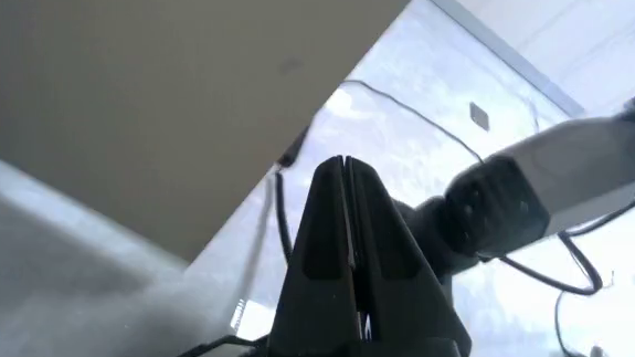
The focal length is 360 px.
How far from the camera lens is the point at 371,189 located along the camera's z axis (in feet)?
0.332

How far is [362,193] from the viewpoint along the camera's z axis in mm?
100

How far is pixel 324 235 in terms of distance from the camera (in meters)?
0.090

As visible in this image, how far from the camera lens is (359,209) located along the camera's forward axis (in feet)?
0.311

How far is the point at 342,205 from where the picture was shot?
98 millimetres

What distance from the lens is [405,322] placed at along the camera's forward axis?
0.227 ft

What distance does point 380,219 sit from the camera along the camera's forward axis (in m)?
0.091

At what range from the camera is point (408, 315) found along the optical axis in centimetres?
7.0

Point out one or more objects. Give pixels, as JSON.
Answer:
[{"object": "floor", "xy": [409, 84]}]
